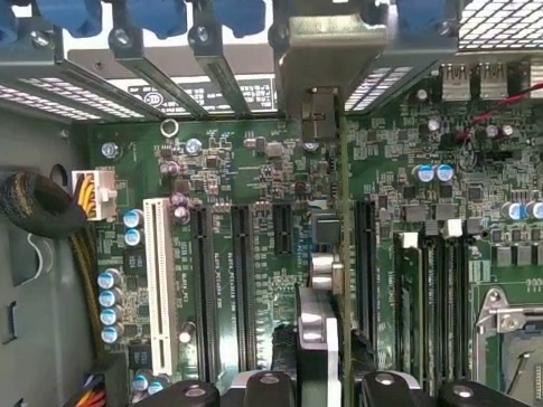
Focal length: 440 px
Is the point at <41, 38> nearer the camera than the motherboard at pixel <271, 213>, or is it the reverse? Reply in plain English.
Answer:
It looks like the point at <41, 38> is nearer.
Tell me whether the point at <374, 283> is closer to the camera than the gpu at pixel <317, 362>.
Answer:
nope
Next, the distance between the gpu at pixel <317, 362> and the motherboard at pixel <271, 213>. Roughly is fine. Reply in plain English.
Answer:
0.10 meters
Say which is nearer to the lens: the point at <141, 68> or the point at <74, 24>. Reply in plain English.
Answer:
The point at <74, 24>, it seems.
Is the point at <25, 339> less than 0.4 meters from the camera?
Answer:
yep
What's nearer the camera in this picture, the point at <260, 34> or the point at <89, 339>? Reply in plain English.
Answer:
The point at <260, 34> is closest.
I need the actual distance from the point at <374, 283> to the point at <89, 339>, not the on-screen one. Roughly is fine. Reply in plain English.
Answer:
I'd say 0.15 meters.
